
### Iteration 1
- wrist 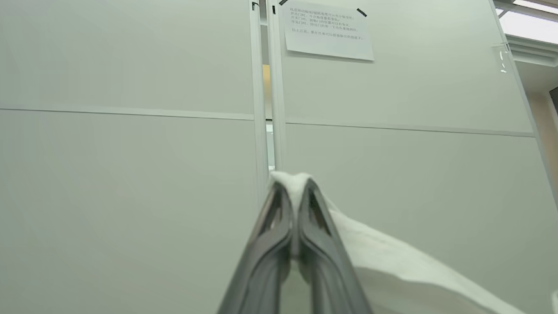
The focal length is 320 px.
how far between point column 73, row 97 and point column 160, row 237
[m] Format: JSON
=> {"value_m": 0.41}
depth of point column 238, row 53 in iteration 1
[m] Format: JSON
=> {"value_m": 0.93}
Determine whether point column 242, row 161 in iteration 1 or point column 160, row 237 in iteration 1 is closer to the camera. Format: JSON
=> {"value": "point column 160, row 237 in iteration 1"}

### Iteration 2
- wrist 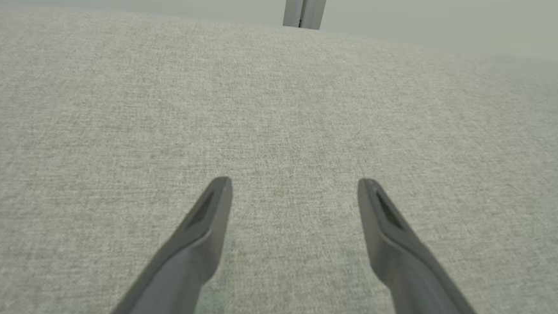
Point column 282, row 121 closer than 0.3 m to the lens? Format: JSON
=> {"value": true}
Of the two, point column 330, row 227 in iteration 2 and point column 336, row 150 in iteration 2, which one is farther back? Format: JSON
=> {"value": "point column 336, row 150 in iteration 2"}
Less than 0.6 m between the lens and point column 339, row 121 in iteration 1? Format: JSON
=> {"value": false}

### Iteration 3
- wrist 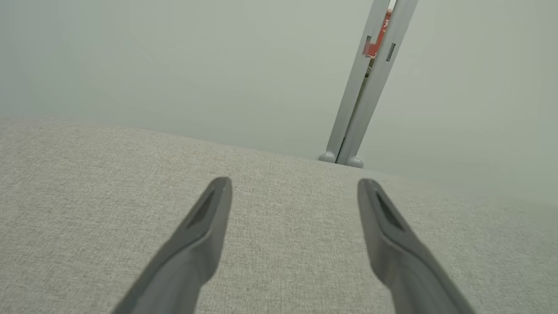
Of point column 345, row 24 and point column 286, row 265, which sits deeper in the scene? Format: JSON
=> {"value": "point column 345, row 24"}
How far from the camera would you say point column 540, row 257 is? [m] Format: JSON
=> {"value_m": 0.31}
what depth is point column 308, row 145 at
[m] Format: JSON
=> {"value_m": 0.72}
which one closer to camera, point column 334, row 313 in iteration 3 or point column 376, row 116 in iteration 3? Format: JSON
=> {"value": "point column 334, row 313 in iteration 3"}
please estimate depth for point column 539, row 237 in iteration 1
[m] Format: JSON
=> {"value_m": 0.98}
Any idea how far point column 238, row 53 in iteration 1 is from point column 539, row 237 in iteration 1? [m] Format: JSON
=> {"value_m": 1.14}
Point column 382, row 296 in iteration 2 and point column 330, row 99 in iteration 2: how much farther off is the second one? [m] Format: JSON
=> {"value_m": 0.09}
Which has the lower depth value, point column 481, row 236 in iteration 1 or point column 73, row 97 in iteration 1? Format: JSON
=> {"value": "point column 73, row 97 in iteration 1"}
